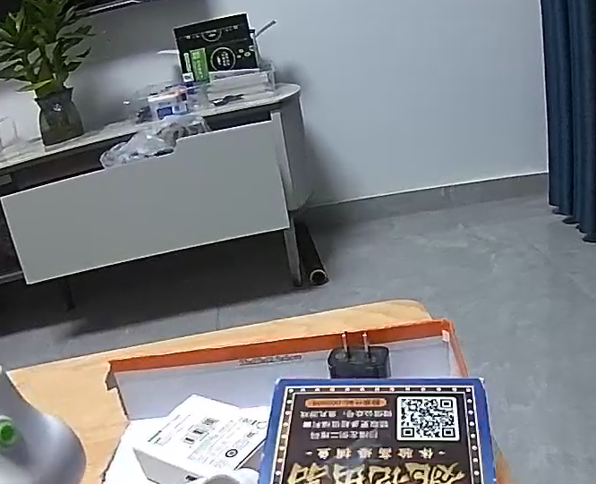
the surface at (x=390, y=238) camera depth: 175.1 cm
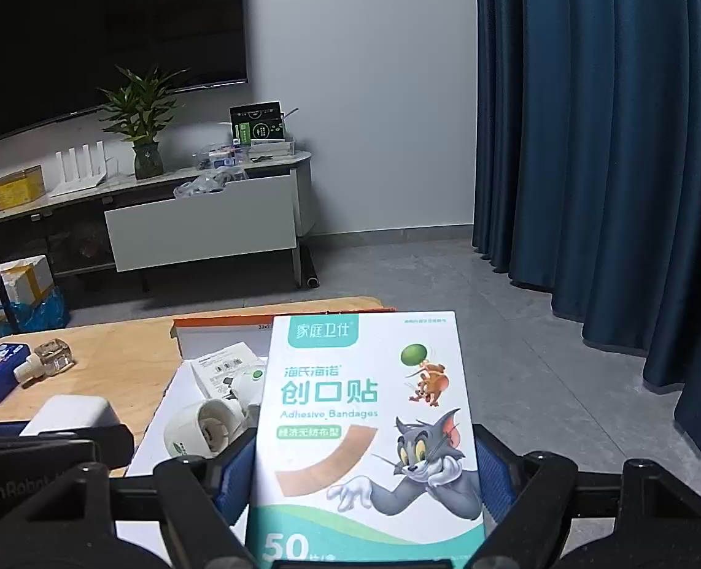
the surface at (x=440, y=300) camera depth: 146.1 cm
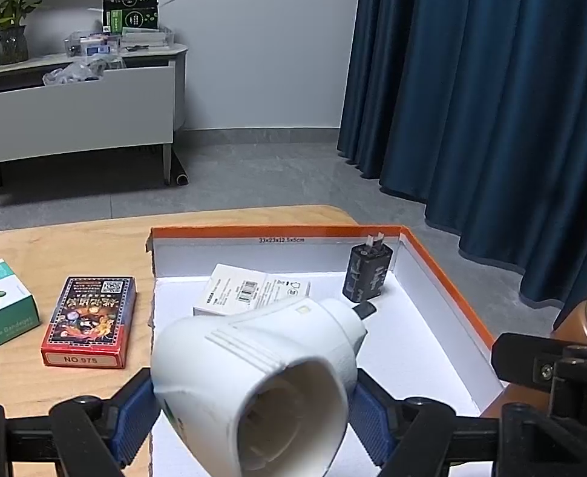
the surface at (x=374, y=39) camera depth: 154.5 cm
